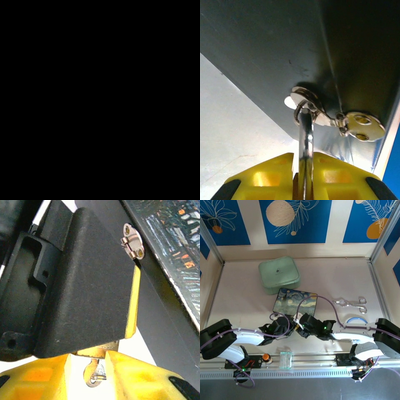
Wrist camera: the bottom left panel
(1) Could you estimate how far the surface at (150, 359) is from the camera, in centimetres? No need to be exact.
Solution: 17 centimetres.
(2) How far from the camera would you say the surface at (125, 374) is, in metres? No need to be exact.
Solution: 0.07 metres.
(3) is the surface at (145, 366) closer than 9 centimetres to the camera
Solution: Yes.
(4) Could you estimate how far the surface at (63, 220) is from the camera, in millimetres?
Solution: 61 millimetres.
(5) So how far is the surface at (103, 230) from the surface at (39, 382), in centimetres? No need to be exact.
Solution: 6 centimetres.
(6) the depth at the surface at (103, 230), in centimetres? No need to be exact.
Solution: 7 centimetres.
